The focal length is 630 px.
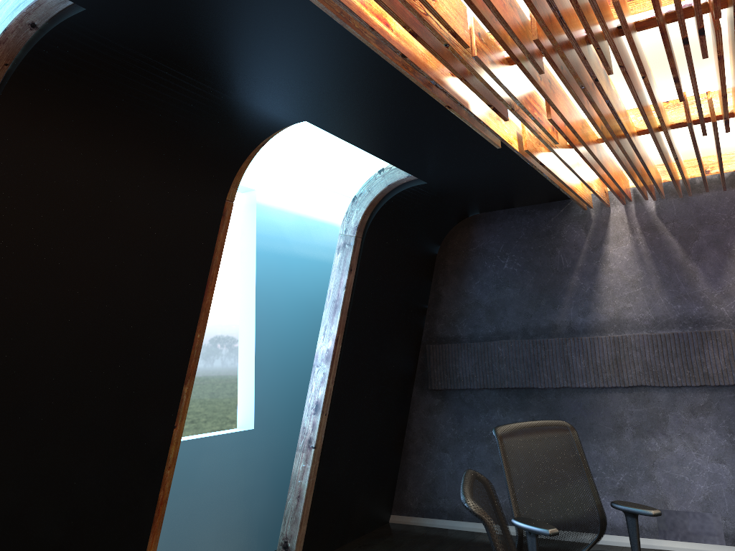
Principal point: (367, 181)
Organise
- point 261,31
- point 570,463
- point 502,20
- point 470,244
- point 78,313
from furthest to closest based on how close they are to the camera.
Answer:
point 470,244 > point 570,463 > point 78,313 > point 261,31 > point 502,20

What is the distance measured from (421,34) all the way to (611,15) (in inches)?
35.6

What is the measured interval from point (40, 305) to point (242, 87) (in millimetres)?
1479

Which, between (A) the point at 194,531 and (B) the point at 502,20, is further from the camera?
(A) the point at 194,531

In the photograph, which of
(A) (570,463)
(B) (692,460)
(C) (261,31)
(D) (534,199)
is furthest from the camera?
(D) (534,199)

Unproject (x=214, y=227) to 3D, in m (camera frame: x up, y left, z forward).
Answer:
(-0.29, 0.97, 4.01)

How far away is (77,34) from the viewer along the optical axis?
2.76 m

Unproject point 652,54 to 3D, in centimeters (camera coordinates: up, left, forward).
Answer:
(88, -197, 435)

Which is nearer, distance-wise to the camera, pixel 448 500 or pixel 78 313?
pixel 78 313

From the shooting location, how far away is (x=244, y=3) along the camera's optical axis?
2.60 metres

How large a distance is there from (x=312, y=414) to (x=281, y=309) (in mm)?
1270

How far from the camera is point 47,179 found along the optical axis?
3.05m

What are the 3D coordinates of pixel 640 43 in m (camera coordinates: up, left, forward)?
(0.69, -1.37, 3.15)

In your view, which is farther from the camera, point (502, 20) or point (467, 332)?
point (467, 332)

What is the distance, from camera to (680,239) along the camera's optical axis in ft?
18.6

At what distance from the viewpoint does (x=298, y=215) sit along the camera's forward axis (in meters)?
6.83

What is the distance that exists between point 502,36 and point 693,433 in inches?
170

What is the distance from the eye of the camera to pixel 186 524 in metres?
4.84

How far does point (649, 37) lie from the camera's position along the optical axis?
162 inches

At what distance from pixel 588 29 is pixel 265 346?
442cm

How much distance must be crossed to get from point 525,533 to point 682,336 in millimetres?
3012

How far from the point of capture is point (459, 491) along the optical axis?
6.17m

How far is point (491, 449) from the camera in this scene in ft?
20.0
